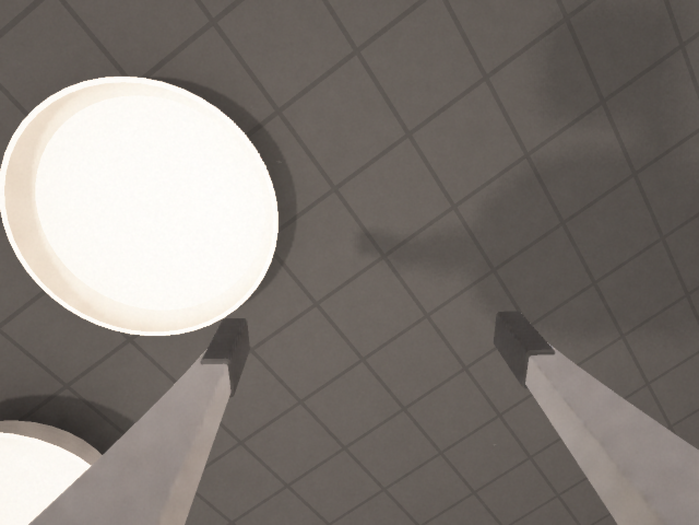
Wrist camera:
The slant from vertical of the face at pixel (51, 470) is 90 deg.
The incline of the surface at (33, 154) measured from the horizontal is 61 deg.
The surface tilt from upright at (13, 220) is 9 deg.
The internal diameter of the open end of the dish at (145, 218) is 12.3 cm.
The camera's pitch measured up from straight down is 21 deg.
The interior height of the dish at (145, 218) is 1.6 cm.
